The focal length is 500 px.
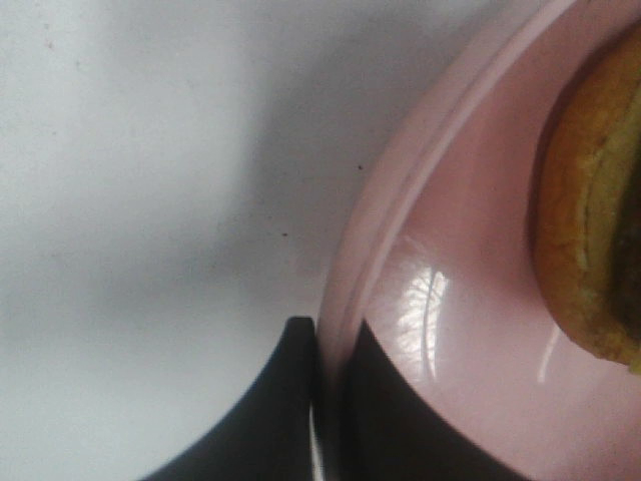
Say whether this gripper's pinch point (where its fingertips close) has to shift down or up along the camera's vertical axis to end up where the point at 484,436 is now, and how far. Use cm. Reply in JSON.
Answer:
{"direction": "down", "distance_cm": 2.8}

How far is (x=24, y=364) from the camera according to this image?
12.2 cm

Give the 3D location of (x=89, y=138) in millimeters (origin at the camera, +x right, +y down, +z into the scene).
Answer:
(-51, -18, 112)

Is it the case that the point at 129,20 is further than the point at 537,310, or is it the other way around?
the point at 537,310

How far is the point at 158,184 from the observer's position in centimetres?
11.9

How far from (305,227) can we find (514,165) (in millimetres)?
54

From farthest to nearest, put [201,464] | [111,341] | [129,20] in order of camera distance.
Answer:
[111,341] → [129,20] → [201,464]

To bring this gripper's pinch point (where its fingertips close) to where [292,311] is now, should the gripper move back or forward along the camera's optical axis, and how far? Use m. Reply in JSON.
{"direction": "forward", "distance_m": 0.021}

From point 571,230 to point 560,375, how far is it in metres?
0.051

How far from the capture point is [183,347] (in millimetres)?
134

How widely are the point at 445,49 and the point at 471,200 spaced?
0.042 m

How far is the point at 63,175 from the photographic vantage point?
0.112m

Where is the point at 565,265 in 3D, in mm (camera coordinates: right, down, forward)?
(60, 11, 123)

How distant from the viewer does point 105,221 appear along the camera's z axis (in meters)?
0.118

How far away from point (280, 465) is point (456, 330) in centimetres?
7.7

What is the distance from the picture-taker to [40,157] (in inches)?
4.33

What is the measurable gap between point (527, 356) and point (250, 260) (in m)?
0.081

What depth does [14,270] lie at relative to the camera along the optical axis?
0.115m

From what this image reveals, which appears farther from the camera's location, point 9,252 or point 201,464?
point 9,252

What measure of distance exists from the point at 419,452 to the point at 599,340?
0.265 feet

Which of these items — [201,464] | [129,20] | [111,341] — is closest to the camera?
[201,464]

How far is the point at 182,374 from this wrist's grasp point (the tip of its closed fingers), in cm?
4.2

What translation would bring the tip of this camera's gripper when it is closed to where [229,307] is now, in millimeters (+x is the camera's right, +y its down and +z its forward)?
(-25, -8, 14)

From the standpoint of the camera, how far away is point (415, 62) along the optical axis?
0.131 meters

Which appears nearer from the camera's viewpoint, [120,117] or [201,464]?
[201,464]

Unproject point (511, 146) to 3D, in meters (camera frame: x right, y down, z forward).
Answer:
(0.045, -0.018, 0.119)

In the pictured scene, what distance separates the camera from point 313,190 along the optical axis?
132 mm
